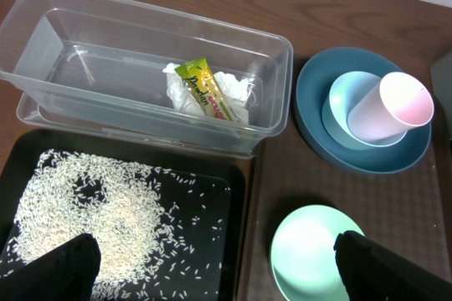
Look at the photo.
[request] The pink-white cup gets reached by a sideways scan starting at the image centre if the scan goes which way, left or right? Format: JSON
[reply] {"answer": "right"}
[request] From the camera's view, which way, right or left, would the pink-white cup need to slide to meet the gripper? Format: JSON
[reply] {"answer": "left"}
